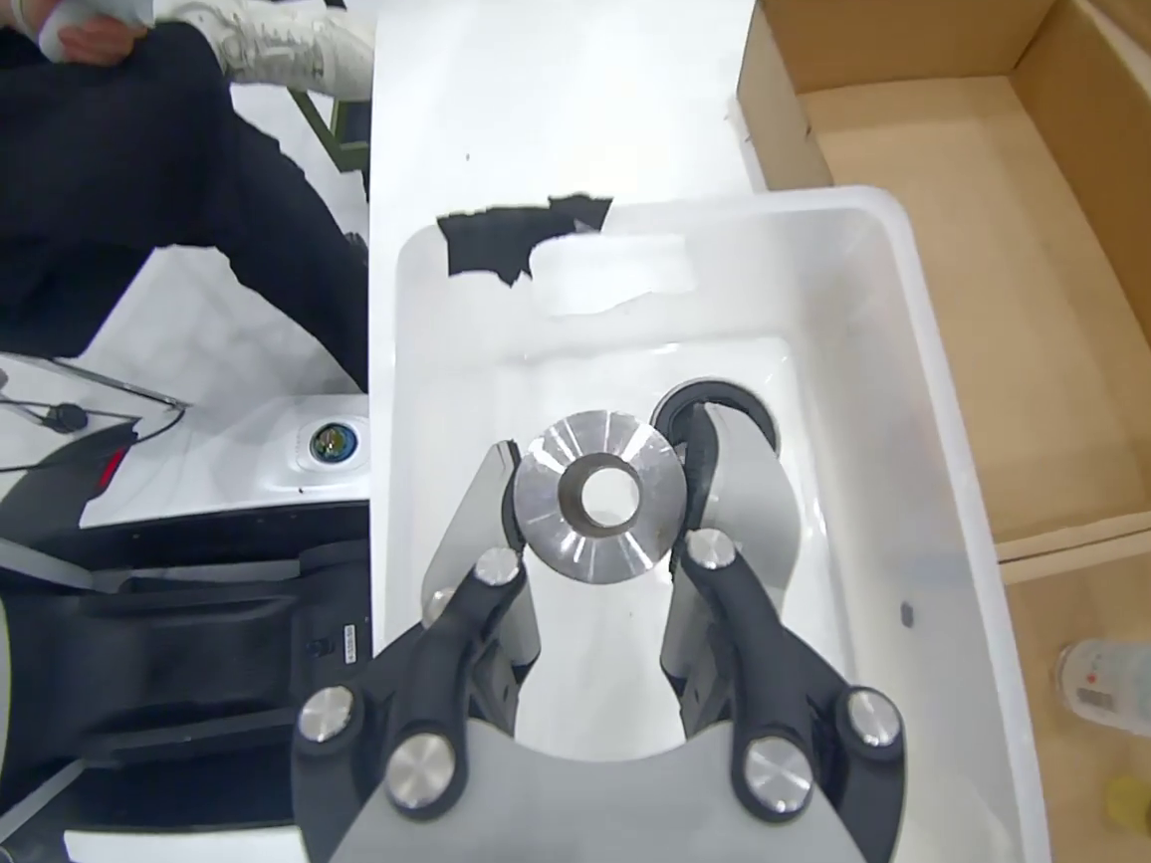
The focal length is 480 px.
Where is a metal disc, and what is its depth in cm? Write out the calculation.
Pixel: (542, 509)
Edge pixels: (599, 410), (599, 583)
Size in the image = 583 − 410 = 173 px
Actual size ≈ 4.0 cm
Distance = focal length × actual size ÷ size in the image = 480 × 4.0 ÷ 173 = 11.1 cm
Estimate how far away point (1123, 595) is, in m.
0.223
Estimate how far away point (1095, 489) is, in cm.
23.7
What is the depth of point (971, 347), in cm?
26.1
